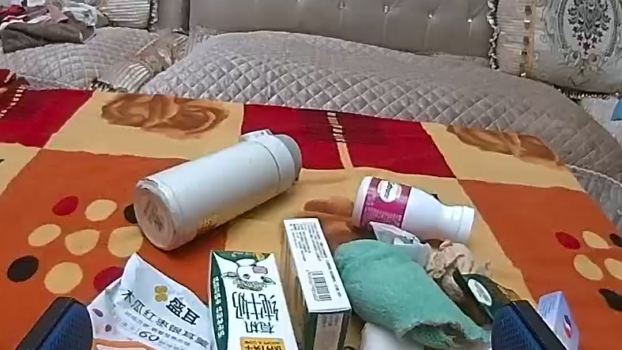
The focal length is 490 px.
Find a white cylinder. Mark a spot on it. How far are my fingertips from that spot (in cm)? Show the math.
Where the fingertips would meet: at (291, 300), depth ≈ 13.1 cm
White cylinder: at (190, 197), depth ≈ 38.7 cm
Ahead = object depth − fingertip depth = 38.7 − 13.1 = 25.6 cm
Right of the fingertips ≈ -8.2 cm
Down from the fingertips ≈ -1.6 cm
Distance = √(ahead² + right² + down²) = √(25.6² + (-8.2)² + (-1.6)²) = 26.9 cm
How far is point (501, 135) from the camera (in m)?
0.703
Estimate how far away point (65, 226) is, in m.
0.420
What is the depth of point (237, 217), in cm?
45.7
